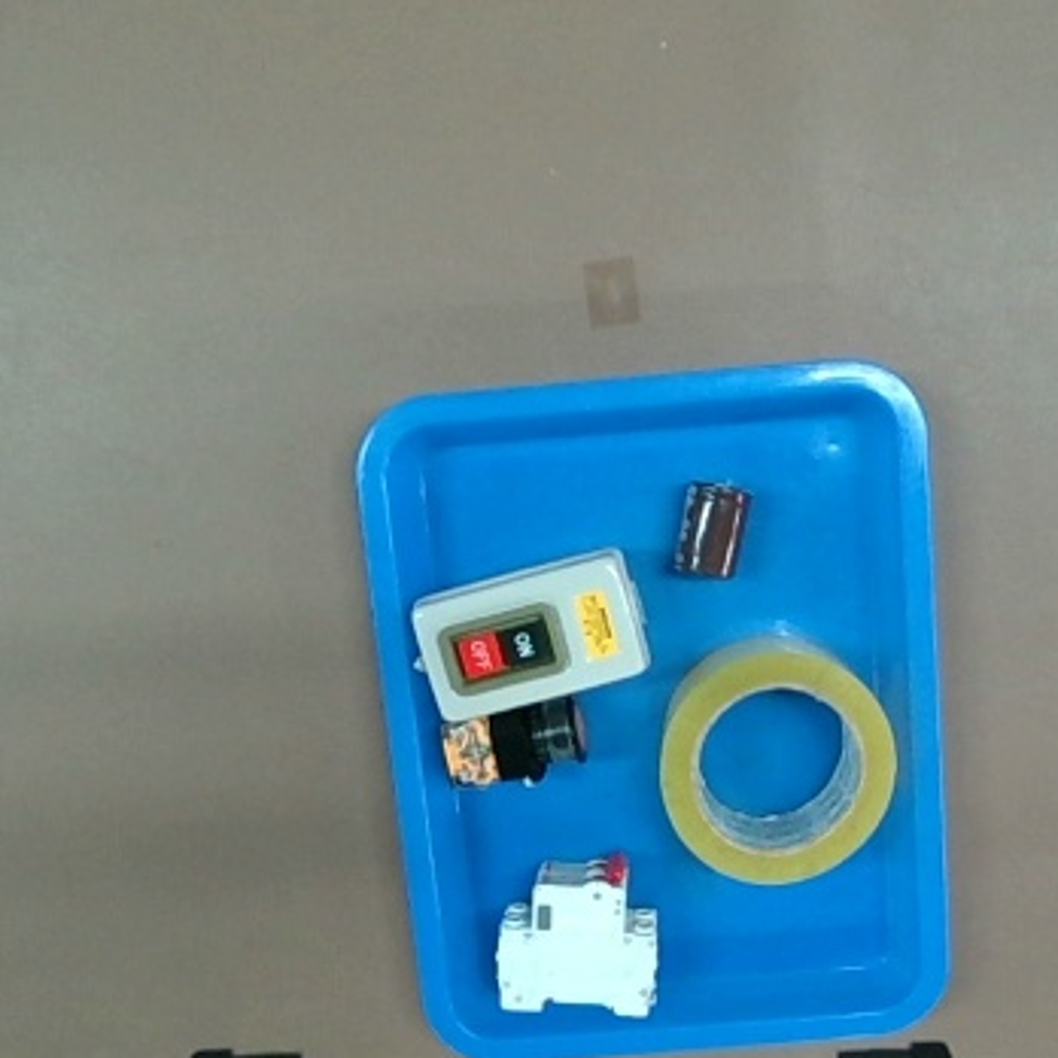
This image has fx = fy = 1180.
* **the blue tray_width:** 262 mm
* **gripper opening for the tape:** 108 mm
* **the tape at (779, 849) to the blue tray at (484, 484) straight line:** 225 mm
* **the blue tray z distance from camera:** 569 mm
